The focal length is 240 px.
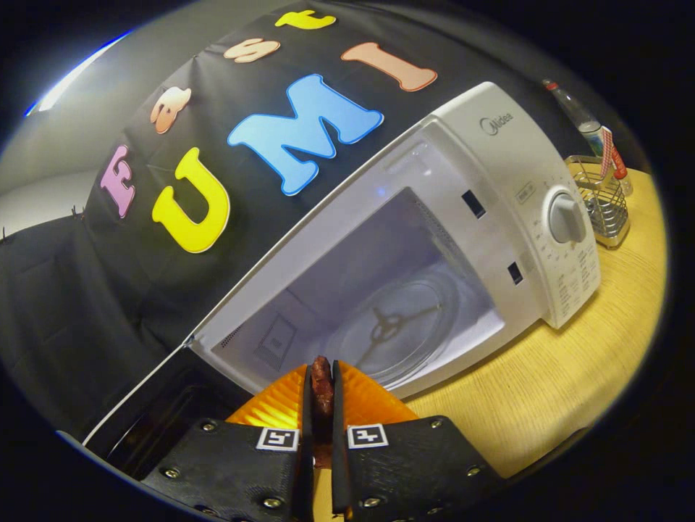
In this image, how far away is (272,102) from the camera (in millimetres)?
487

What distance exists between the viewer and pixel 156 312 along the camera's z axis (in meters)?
0.668

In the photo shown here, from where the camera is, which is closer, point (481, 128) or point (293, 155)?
point (481, 128)

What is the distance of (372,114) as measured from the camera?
18.87 inches

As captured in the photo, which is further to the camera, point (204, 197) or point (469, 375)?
point (204, 197)

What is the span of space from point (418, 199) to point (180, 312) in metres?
0.864

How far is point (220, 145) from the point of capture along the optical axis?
530 mm

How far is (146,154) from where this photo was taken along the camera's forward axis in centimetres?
55.3

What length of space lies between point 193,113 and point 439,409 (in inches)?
39.02

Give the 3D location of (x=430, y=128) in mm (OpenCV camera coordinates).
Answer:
(47, -83, 105)

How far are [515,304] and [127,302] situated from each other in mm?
1156

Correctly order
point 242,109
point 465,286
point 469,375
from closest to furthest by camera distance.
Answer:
point 469,375
point 465,286
point 242,109

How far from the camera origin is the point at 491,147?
10.4cm

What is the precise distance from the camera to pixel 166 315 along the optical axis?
0.671 metres

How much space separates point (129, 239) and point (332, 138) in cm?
85.0

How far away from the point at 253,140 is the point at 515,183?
62.3 centimetres

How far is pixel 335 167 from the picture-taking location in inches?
20.66

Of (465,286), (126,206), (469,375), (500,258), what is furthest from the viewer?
(126,206)

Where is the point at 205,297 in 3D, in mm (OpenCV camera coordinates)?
(-449, 131, 649)

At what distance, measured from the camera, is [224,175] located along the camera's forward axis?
55.3 centimetres

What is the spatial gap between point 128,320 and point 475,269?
1088 mm

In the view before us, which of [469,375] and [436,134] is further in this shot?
[469,375]

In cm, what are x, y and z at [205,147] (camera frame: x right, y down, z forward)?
(-40.5, -39.5, 53.5)
